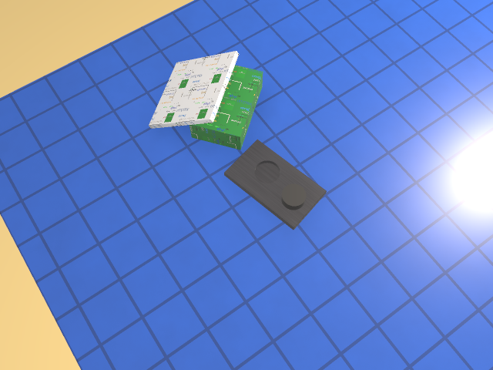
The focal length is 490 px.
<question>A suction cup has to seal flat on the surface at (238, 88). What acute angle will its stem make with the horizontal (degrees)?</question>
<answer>90°</answer>
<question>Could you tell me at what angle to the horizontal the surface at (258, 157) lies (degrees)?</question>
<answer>1°</answer>
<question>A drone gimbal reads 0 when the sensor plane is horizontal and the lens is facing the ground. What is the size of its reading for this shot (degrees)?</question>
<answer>25°</answer>
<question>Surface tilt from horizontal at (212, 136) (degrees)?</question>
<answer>90°</answer>
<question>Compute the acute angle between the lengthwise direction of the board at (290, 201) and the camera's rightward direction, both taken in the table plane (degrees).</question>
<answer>41°</answer>
